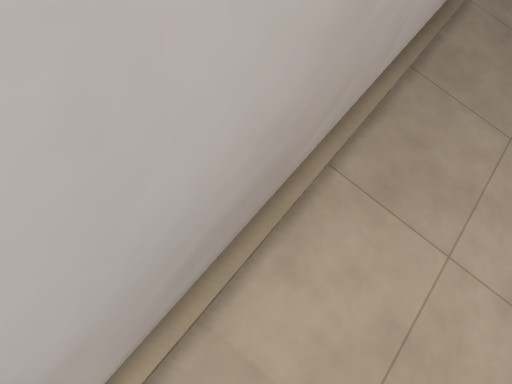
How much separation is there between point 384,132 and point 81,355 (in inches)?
44.07

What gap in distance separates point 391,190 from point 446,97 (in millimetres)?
465

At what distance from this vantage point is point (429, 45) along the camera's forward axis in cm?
166.2

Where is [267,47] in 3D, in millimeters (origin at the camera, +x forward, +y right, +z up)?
(336, 8, 103)

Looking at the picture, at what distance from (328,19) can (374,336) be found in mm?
846

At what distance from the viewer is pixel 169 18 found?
0.654 ft

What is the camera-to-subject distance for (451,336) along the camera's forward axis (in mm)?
1138

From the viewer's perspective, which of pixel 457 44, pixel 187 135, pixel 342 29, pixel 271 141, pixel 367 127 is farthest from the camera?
pixel 457 44

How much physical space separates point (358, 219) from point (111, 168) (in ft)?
3.422

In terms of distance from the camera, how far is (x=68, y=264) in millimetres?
293

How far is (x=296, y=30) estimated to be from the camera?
368 millimetres

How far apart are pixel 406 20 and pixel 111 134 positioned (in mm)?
930

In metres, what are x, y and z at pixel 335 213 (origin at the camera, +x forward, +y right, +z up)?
(1.224, 0.206, -0.056)

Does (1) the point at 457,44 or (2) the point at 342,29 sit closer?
(2) the point at 342,29

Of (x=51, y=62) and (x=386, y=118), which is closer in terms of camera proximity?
(x=51, y=62)

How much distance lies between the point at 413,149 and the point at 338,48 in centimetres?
91.5

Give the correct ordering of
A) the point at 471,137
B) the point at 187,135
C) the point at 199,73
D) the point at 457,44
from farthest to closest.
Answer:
the point at 457,44
the point at 471,137
the point at 187,135
the point at 199,73

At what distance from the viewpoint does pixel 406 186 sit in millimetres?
1327

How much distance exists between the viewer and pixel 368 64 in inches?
37.63

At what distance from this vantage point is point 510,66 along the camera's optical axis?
5.652ft

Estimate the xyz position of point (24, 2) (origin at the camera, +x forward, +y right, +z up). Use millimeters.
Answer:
(130, -64, 52)

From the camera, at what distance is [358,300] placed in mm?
1122

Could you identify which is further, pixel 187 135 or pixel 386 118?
pixel 386 118
